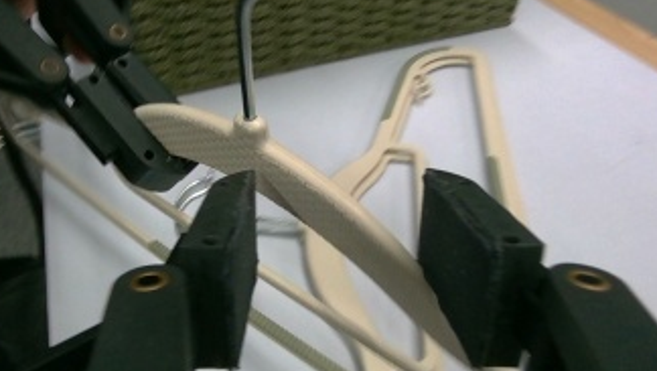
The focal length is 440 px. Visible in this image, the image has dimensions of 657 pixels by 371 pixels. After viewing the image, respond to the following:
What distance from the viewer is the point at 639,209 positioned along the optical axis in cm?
29.0

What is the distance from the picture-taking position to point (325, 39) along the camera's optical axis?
0.360 metres

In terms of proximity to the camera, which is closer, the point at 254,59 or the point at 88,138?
the point at 88,138

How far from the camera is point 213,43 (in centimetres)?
32.0

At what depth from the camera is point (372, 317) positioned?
0.227m

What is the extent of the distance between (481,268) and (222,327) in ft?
0.149

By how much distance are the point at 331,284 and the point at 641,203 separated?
211 millimetres

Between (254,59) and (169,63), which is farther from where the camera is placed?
(254,59)

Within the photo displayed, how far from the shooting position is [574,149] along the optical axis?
1.063ft

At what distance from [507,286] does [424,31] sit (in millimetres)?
362

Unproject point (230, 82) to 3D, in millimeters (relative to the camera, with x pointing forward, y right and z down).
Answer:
(347, -79, -83)

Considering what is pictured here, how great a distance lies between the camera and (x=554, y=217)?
0.281m

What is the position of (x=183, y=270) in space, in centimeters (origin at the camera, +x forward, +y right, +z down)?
(7.0, -2.4, 1.4)

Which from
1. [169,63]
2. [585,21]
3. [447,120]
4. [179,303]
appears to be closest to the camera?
[179,303]

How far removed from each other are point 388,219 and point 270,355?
107mm

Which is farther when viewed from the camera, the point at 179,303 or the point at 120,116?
the point at 120,116

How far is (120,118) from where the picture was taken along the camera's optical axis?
5.16 inches

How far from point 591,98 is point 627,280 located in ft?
0.569

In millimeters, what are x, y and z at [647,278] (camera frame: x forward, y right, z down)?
(256, 177, 52)

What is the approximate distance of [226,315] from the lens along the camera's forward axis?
0.072m

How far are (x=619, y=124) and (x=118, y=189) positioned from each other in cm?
36.5

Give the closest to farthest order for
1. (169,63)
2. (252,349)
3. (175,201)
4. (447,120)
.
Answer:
(252,349) < (175,201) < (169,63) < (447,120)

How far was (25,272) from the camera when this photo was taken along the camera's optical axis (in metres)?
0.357
